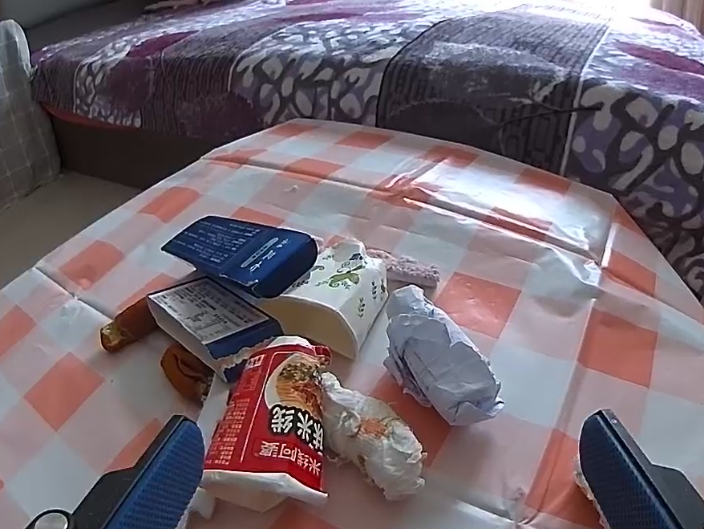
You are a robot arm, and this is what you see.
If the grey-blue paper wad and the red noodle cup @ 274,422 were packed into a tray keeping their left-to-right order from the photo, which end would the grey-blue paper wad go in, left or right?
right
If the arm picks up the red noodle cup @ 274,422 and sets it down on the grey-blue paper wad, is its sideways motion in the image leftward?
no
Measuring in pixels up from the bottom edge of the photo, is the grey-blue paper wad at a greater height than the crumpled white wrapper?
yes
